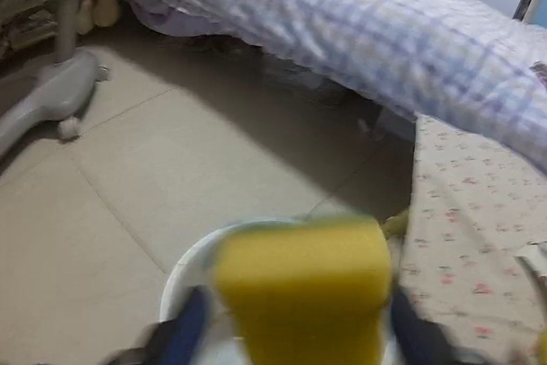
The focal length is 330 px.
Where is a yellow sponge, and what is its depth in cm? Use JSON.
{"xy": [305, 292], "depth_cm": 9.6}
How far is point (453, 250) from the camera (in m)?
0.30
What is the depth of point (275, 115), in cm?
89.4
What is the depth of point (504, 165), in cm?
40.5
